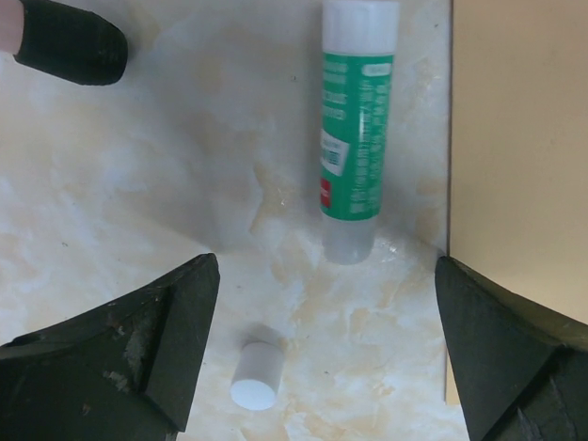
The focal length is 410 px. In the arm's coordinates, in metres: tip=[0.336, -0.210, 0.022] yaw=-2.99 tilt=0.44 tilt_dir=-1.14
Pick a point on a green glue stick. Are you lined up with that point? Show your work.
Green glue stick: at (359, 22)
Where the gripper would land: (325, 259)
Gap right in the picture ≈ 0.010 m
Gap up in the picture ≈ 0.081 m
Picture right, in the arm's axes = (cos(yaw), sin(yaw)) = (cos(-2.99), sin(-2.99)) = (-0.989, -0.151)
Picture up, in the arm's axes = (-sin(yaw), cos(yaw)) = (0.151, -0.989)
Move = gap right * picture right + gap up * picture up = 0.010 * (-0.989, -0.151) + 0.081 * (0.151, -0.989) = (0.002, -0.082) m
New position = tip + move = (0.336, -0.210) + (0.002, -0.082) = (0.338, -0.292) m
Length of the move = sqrt(0.002^2 + (-0.082)^2) = 0.082 m
Lined up (within 0.02 m)? 0.082 >= 0.02, so no
